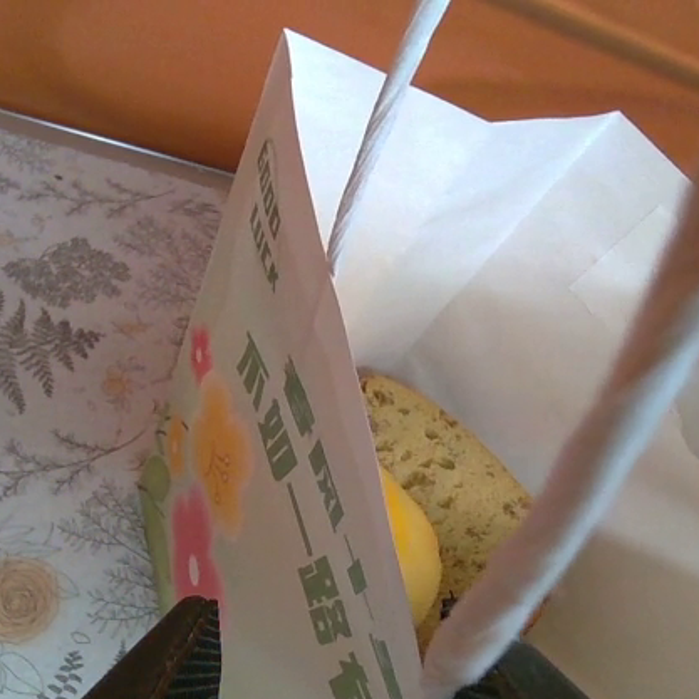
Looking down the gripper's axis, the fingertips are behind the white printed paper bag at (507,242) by 16.3 cm.
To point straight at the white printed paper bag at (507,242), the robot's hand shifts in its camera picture up.
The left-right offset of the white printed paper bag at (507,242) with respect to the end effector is 6.3 cm to the right.
